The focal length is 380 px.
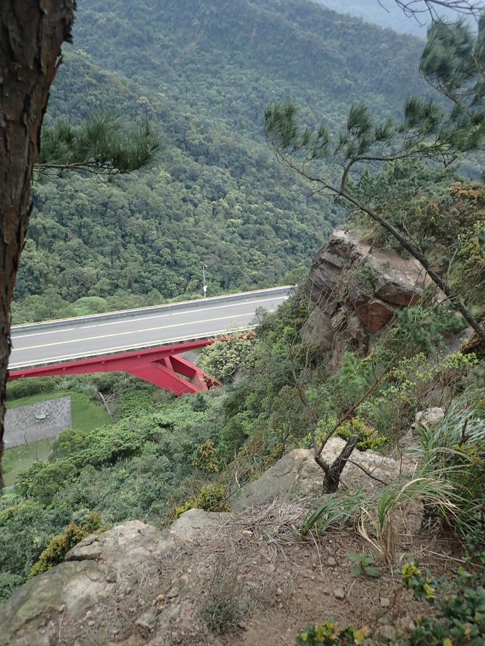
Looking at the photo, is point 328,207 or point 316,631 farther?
point 328,207

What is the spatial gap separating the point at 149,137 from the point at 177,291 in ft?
82.8

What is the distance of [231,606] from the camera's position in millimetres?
1829

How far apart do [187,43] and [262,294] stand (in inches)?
2686

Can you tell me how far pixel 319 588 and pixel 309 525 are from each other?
339 mm

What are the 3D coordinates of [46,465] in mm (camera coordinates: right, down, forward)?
(-4275, 3119, 8352)

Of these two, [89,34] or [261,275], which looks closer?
[261,275]

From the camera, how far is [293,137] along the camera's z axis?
370 centimetres

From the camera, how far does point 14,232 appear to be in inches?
40.3

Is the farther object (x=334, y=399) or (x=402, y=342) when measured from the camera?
(x=334, y=399)

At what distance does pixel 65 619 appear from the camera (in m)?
2.04

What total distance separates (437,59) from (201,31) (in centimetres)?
8113

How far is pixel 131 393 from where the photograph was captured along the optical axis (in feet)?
51.8

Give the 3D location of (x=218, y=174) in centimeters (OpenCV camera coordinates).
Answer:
(-224, -1405, 3619)

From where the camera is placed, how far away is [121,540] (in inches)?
106

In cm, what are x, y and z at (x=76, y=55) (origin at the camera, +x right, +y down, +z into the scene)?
(-1606, -2581, 3697)

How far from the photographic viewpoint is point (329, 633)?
128 centimetres

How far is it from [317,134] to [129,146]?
1908 millimetres

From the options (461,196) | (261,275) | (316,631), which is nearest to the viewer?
(316,631)

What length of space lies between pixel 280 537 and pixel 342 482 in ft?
2.61

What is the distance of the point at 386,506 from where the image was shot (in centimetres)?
186

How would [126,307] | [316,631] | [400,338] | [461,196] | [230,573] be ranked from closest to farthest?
[316,631] → [230,573] → [400,338] → [461,196] → [126,307]

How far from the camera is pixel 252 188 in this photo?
36.5 m
